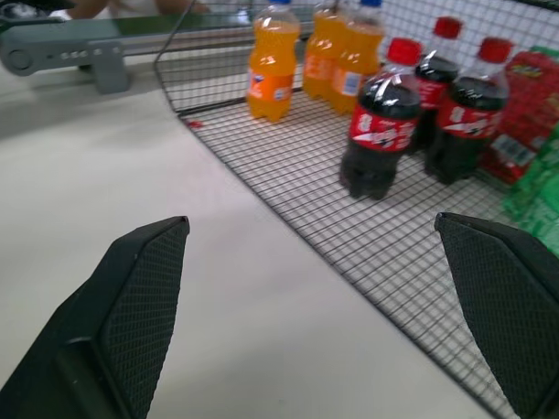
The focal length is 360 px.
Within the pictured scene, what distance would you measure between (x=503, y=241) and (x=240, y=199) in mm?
303

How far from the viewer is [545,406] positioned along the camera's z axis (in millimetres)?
63

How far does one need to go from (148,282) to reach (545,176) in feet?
1.30

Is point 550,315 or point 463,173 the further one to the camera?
point 463,173

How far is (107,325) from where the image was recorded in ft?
0.19

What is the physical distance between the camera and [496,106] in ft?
1.19

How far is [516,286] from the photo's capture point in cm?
6.8

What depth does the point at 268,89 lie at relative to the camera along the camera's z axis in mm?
456

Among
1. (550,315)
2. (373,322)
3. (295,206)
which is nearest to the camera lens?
(550,315)

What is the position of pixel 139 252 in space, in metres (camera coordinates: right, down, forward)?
(-0.028, 0.008, 0.071)

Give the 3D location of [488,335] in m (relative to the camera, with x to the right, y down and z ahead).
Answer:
(0.045, 0.027, 0.077)

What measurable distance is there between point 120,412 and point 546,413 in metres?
0.07

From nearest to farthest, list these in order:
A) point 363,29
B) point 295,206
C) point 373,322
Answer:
1. point 373,322
2. point 295,206
3. point 363,29

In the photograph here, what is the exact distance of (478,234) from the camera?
0.267 feet

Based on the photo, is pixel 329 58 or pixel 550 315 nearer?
pixel 550 315

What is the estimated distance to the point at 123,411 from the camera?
2.46 inches

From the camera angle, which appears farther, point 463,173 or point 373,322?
point 463,173

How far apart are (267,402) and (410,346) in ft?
0.37

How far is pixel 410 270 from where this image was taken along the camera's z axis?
0.32 metres

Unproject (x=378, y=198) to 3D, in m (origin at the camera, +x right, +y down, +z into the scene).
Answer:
(0.107, -0.012, 0.387)

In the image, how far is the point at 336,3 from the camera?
1.583 ft

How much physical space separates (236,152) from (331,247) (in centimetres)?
17.3

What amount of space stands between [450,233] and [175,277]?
7.1cm
